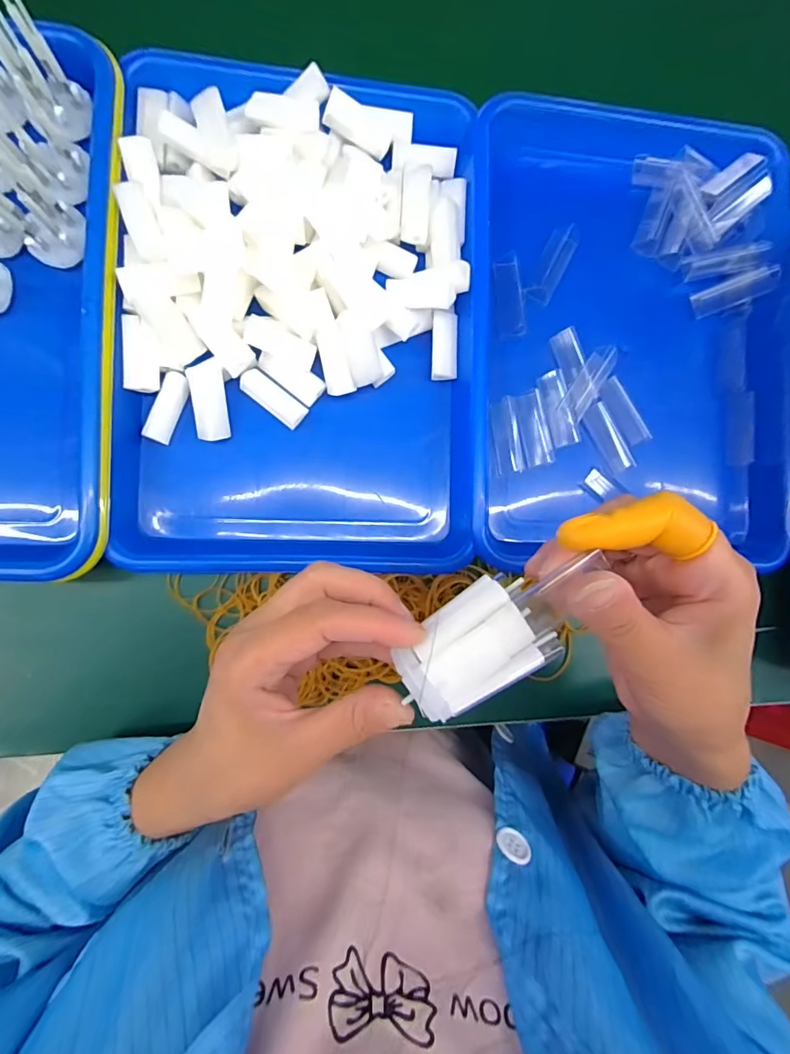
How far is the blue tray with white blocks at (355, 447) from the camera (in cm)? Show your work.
Edge pixels: (289, 69), (289, 571)
True span: about 33.0 cm
Span in pixels = 571 - 69 = 502 px
Focal length: about 470 px
Depth = focal length * true span / span in pixels = 470 * 33.0 / 502 = 30.9 cm
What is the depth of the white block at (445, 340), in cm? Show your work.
Edge pixels: (444, 310), (443, 381)
True span: about 5.1 cm
Span in pixels = sqrt((444 - 443)^2 + (381 - 310)^2) = 71 px
Depth = focal length * true span / span in pixels = 470 * 5.1 / 71 = 33.8 cm
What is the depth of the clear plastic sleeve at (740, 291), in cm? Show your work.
Edge pixels: (690, 306), (779, 276)
True span: about 7.2 cm
Span in pixels = sqrt((779 - 690)^2 + (306 - 276)^2) = 94 px
Depth = focal length * true span / span in pixels = 470 * 7.2 / 94 = 36.0 cm
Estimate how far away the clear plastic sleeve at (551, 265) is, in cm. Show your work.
Edge pixels: (573, 224), (534, 301)
True span: about 6.3 cm
Span in pixels = sqrt((573 - 534)^2 + (301 - 224)^2) = 86 px
Depth = focal length * true span / span in pixels = 470 * 6.3 / 86 = 34.4 cm
